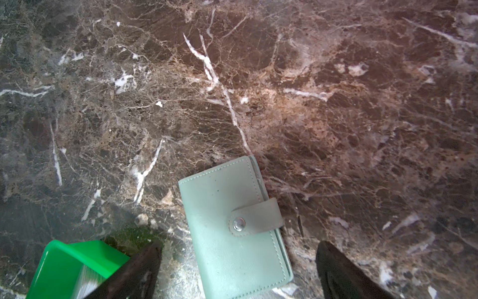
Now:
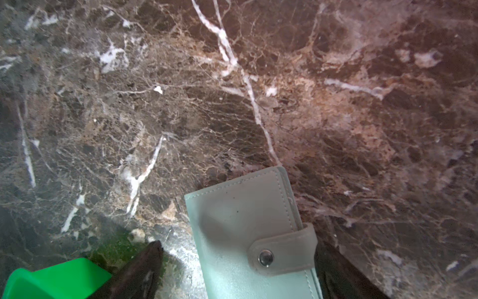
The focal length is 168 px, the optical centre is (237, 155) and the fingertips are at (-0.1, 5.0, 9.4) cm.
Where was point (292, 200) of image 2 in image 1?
[260, 180]
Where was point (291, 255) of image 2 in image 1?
[258, 219]
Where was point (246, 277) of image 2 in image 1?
[225, 240]
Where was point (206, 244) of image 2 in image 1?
[194, 217]
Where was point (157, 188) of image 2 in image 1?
[158, 180]
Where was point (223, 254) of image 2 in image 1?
[208, 223]
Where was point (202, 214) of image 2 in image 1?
[191, 194]
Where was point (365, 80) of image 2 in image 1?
[313, 88]
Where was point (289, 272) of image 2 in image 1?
[258, 233]
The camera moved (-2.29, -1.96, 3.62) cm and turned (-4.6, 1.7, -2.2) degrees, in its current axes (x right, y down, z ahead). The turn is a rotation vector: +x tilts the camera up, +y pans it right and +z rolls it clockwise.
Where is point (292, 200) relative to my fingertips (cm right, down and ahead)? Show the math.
In image 1: (260, 180)
Lens distortion: small
Without the rotation = (260, 180) rotated by (4.6, -1.7, 2.2) degrees = (254, 167)
Disparity in x = 254 - 292 = -38 px
Pixels from centre = 254 - 237 = 17 px
Depth = (focal length * move right - pixels from centre * move ahead) / disparity = (168 * (-2.29) - 17 * 3.62) / (-38) = (-384.72 - 61.54) / (-38) = -446.26 / (-38) = 11.7 cm
Right of the camera ~ 3.9 cm
Down from the camera ~ 3.0 cm
Offset = (right, down, depth) - fingertips = (3.9, 3.0, 11.7) - (-0.1, 5.0, 9.4) = (4.0, -2.0, 2.3) cm
Between the fingers? no
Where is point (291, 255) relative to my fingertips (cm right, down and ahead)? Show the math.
In image 1: (258, 219)
Lens distortion: small
Without the rotation = (258, 219) rotated by (4.6, -1.7, 2.2) degrees = (250, 204)
Disparity in y = 204 - 255 = -51 px
Pixels from centre = 204 - 155 = 49 px
Depth = (focal length * move down - pixels from centre * move ahead) / disparity = (168 * (-1.96) - 49 * 3.62) / (-51) = (-329.28 - 177.38) / (-51) = -506.66 / (-51) = 9.9 cm
Right of the camera ~ 3.2 cm
Down from the camera ~ 5.5 cm
Offset = (right, down, depth) - fingertips = (3.2, 5.5, 9.9) - (-0.1, 5.0, 9.4) = (3.3, 0.5, 0.5) cm
Between the fingers? maybe
